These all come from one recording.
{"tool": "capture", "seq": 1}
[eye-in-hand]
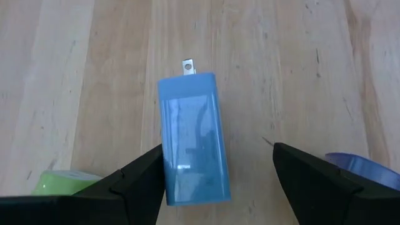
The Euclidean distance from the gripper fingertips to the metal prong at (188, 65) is 6 centimeters.
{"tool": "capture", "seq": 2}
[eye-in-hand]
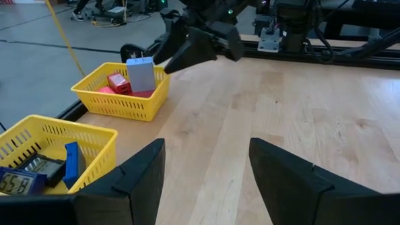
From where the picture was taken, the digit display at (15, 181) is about 26 centimeters away.
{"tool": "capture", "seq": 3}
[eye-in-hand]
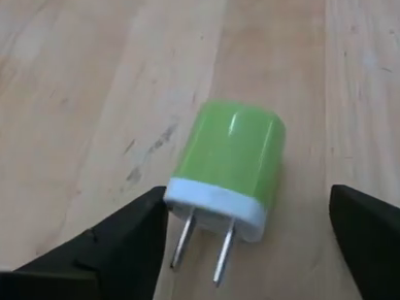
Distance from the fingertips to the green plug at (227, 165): 3 centimeters.
